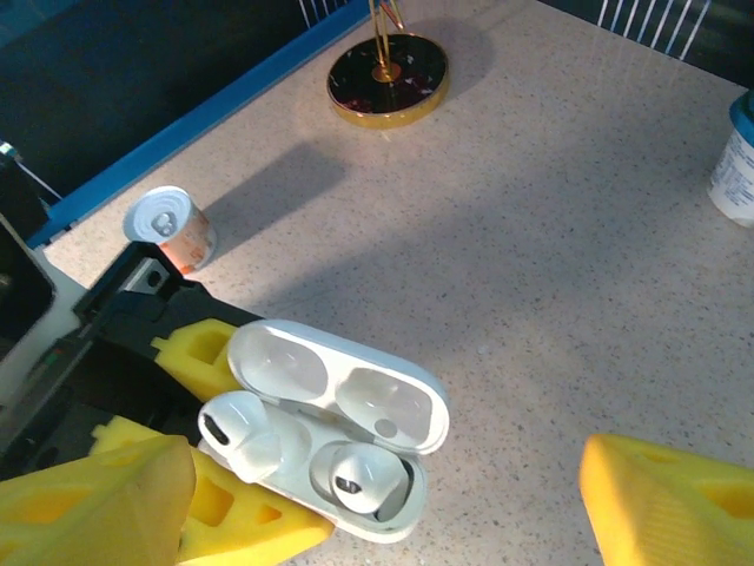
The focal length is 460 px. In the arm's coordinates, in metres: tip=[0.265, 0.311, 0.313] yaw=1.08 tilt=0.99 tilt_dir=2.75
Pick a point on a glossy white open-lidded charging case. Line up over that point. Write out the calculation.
Glossy white open-lidded charging case: pixel (331, 389)
Going straight down, the gripper lands at: (393, 468)
Gap right in the image: about -0.014 m
Gap up in the image: about 0.018 m
Image right, in the arm's axes = (cos(yaw), sin(yaw)) = (cos(1.08), sin(1.08)) = (0.471, 0.882)
Image up, in the arm's axes = (-sin(yaw), cos(yaw)) = (-0.882, 0.471)
Move = gap right * image right + gap up * image up = -0.014 * (0.471, 0.882) + 0.018 * (-0.882, 0.471) = (-0.022, -0.004) m
New position = tip + move = (0.265, 0.311) + (-0.022, -0.004) = (0.243, 0.307) m
Distance to move = sqrt((-0.022)^2 + (-0.004)^2) = 0.022 m
Lined up before the move (within 0.02 m)? 0.022 >= 0.02, so no
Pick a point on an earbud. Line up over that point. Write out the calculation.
Earbud: pixel (239, 436)
Going straight down, the gripper lands at: (393, 468)
Gap right in the image: about -0.036 m
Gap up in the image: about 0.007 m
Image right, in the arm's axes = (cos(yaw), sin(yaw)) = (cos(1.08), sin(1.08)) = (0.471, 0.882)
Image up, in the arm's axes = (-sin(yaw), cos(yaw)) = (-0.882, 0.471)
Move = gap right * image right + gap up * image up = -0.036 * (0.471, 0.882) + 0.007 * (-0.882, 0.471) = (-0.023, -0.028) m
New position = tip + move = (0.265, 0.311) + (-0.023, -0.028) = (0.242, 0.283) m
Distance to move = sqrt((-0.023)^2 + (-0.028)^2) = 0.036 m
Lined up before the move (within 0.02 m)? 0.036 >= 0.02, so no
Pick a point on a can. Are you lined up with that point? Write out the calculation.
Can: pixel (166, 218)
Going straight down, the gripper lands at: (393, 468)
Gap right in the image: about -0.256 m
Gap up in the image: about 0.279 m
Image right, in the arm's axes = (cos(yaw), sin(yaw)) = (cos(1.08), sin(1.08)) = (0.471, 0.882)
Image up, in the arm's axes = (-sin(yaw), cos(yaw)) = (-0.882, 0.471)
Move = gap right * image right + gap up * image up = -0.256 * (0.471, 0.882) + 0.279 * (-0.882, 0.471) = (-0.367, -0.094) m
New position = tip + move = (0.265, 0.311) + (-0.367, -0.094) = (-0.102, 0.217) m
Distance to move = sqrt((-0.367)^2 + (-0.094)^2) = 0.379 m
Lined up (within 0.02 m)? 0.379 >= 0.02, so no
